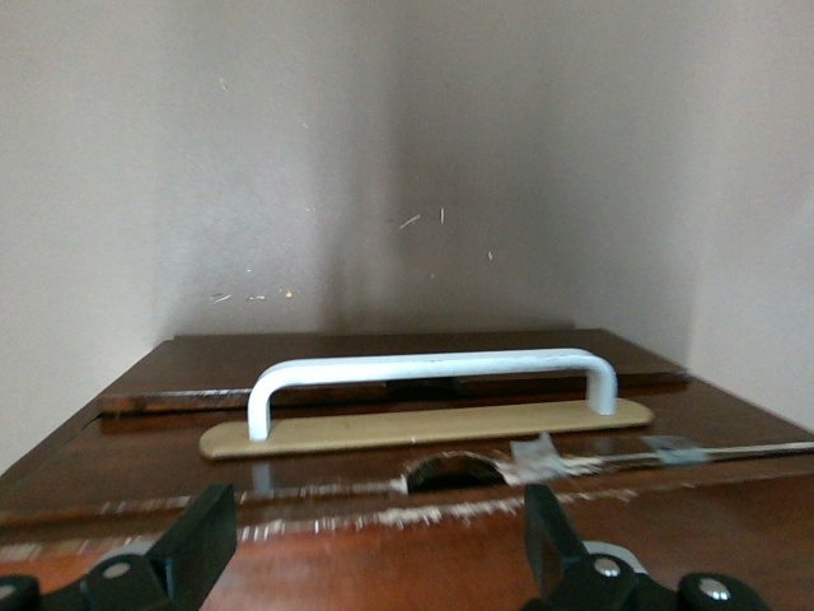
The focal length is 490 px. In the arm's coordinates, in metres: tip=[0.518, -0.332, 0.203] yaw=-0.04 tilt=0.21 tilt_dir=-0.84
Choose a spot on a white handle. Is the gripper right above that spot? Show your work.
White handle: pixel (307, 372)
Going straight down, the gripper lands at: (369, 426)
Gap right in the picture ≈ -0.025 m
Gap up in the picture ≈ 0.024 m
Picture right, in the arm's axes = (cos(yaw), sin(yaw)) = (cos(-0.04), sin(-0.04)) = (0.999, -0.040)
Picture up, in the arm's axes = (-sin(yaw), cos(yaw)) = (0.040, 0.999)
Move = gap right × picture right + gap up × picture up = -0.025 × (0.999, -0.040) + 0.024 × (0.040, 0.999) = (-0.024, 0.025) m
Target = tip + move = (0.518, -0.332) + (-0.024, 0.025) = (0.494, -0.307) m
Length of the move = √((-0.024)² + 0.025²) = 0.035 m
Lined up (within 0.02 m)? 0.035 ≥ 0.02, so no
